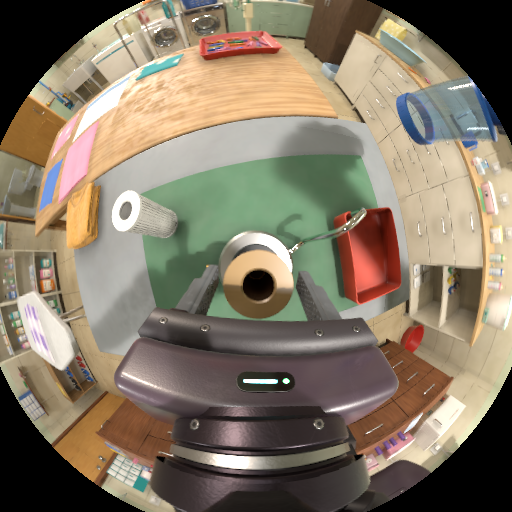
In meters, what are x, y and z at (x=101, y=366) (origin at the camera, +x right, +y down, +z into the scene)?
(-1.915, 1.370, 1.111)

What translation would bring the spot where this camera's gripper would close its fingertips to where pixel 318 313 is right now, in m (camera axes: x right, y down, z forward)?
(0.039, 0.017, -0.061)

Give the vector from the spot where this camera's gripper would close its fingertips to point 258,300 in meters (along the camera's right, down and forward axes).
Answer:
(0.000, 0.017, -0.025)

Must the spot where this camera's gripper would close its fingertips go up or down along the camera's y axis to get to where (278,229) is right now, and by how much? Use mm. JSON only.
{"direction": "up", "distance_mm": 69}

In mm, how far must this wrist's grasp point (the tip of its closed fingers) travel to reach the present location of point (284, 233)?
162

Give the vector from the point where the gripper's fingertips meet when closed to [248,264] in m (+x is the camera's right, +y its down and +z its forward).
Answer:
(-0.008, -0.014, -0.029)

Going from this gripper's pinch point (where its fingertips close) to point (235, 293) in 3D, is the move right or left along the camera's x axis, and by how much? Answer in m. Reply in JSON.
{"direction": "left", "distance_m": 0.019}

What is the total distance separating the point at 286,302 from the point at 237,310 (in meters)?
0.041

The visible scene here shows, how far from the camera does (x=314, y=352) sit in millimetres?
57

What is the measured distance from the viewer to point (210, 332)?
64 millimetres

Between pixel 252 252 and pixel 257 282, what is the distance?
0.099m

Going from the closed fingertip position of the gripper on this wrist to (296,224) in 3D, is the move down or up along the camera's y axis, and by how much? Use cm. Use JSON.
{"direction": "up", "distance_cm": 7.9}

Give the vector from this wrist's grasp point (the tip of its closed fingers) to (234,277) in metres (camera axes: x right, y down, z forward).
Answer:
(-0.020, -0.003, -0.029)

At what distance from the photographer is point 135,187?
0.305 m

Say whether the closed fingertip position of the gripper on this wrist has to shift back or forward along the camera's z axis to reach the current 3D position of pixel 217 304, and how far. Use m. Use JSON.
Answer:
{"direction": "forward", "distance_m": 0.142}

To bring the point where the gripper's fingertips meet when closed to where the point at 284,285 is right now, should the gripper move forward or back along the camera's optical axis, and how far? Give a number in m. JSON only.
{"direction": "back", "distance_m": 0.028}

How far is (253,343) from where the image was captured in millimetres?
60

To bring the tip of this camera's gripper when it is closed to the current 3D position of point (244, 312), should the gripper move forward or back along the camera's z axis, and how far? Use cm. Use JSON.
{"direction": "back", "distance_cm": 2.8}

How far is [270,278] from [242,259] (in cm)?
5.0

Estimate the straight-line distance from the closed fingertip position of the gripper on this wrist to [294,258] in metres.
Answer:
0.159
